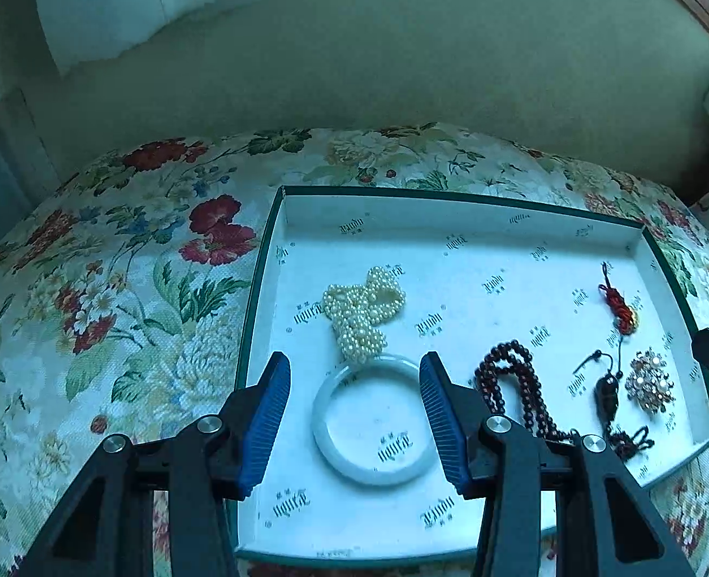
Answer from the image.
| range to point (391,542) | 12.5cm |
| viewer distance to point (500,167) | 30.5cm |
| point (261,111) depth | 36.1cm |
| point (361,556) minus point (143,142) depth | -22.8cm |
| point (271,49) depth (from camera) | 31.0cm |
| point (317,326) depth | 19.2cm |
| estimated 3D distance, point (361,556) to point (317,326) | 12.8cm |
